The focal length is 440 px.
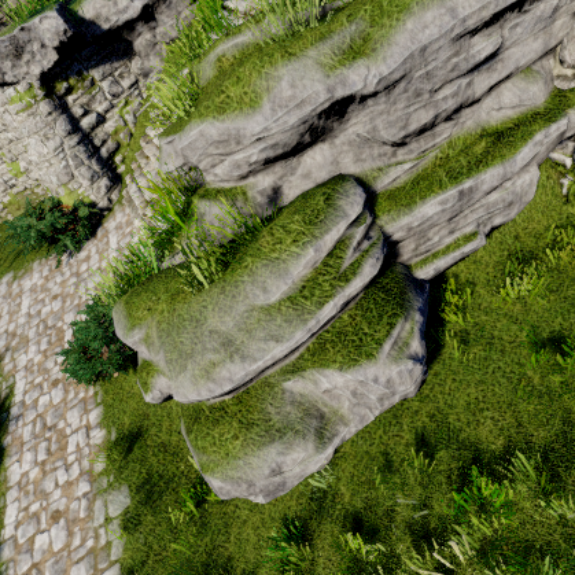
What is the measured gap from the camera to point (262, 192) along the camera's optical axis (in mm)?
5735

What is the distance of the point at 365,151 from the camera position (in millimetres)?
5566

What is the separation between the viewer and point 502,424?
17.0 feet

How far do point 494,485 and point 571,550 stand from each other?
872 millimetres

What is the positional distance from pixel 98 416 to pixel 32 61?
27.9 ft

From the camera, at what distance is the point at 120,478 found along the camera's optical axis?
6.75 meters

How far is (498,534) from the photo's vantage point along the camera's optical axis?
4520mm

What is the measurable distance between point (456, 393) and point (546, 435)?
3.67 ft

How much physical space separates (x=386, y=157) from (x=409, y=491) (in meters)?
4.17

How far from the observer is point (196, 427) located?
17.0 ft

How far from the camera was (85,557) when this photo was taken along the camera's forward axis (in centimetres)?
617

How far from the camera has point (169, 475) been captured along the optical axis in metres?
6.62

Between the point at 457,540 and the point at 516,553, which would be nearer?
the point at 516,553

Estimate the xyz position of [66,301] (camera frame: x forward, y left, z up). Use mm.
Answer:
(10439, 5210, -346)

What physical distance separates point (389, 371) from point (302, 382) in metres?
0.96

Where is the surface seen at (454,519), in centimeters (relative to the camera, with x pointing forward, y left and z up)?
(462, -181, -251)

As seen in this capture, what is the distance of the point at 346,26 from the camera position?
4.87 meters

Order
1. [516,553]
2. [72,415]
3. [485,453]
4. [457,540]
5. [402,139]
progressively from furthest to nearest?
[72,415] → [402,139] → [485,453] → [457,540] → [516,553]

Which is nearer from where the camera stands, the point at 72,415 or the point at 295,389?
the point at 295,389

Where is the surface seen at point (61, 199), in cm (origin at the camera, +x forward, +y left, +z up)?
(1213, 615, 236)

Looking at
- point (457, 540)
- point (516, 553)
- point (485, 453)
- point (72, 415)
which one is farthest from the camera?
point (72, 415)

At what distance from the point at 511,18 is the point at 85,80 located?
10.4 m
